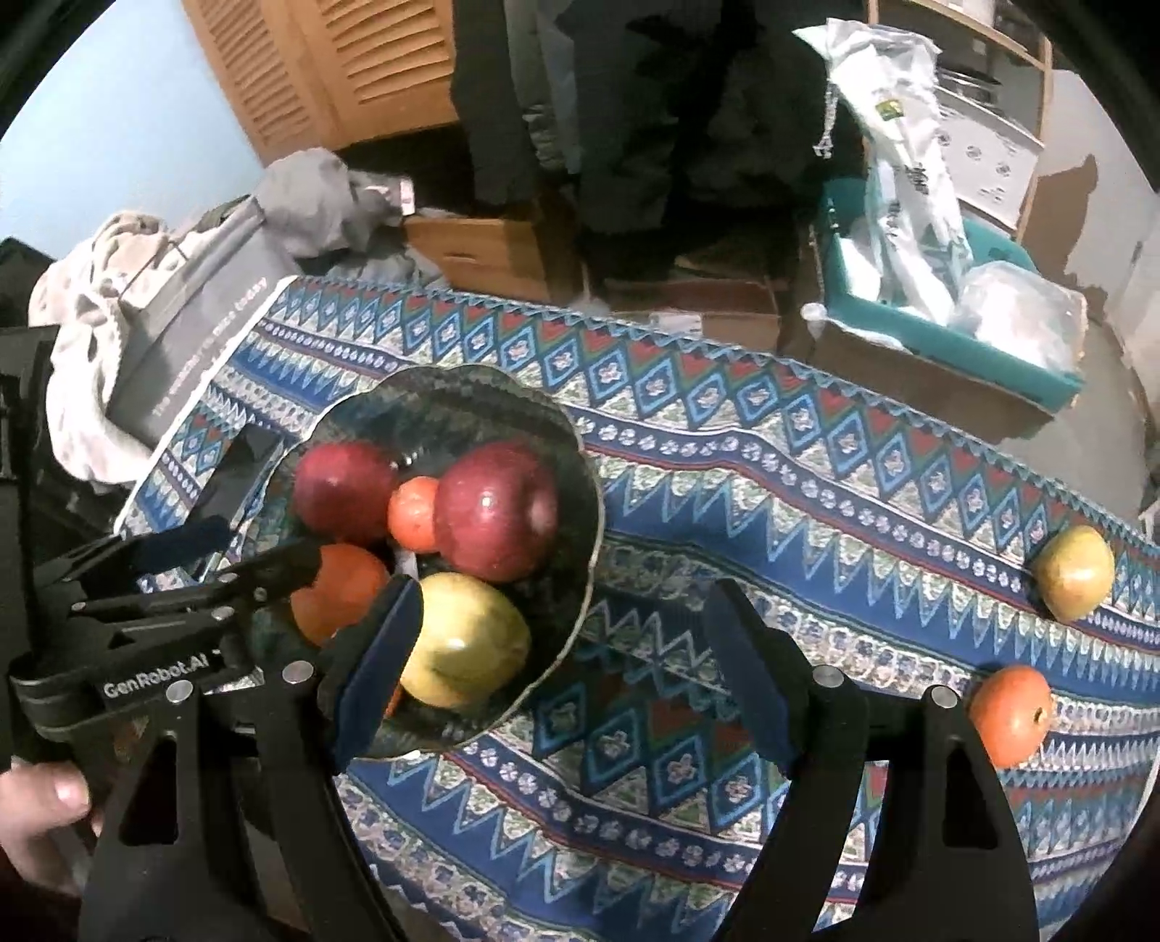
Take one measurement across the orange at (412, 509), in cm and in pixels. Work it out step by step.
Physical size ≈ 4.2 cm
Edges: (411, 550), (413, 478)
Size in the image = √((413 - 411)² + (550 - 478)²) = 72 px
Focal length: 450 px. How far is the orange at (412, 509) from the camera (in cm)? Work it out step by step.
Distance = focal length × physical size / size in the image = 450 × 4.2 / 72 = 26.2 cm
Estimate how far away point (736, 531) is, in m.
0.215
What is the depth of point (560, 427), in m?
0.242
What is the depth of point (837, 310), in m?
0.351
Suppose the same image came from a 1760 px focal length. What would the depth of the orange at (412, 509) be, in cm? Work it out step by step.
Distance = focal length × physical size / size in the image = 1760 × 4.2 / 72 = 102.7 cm
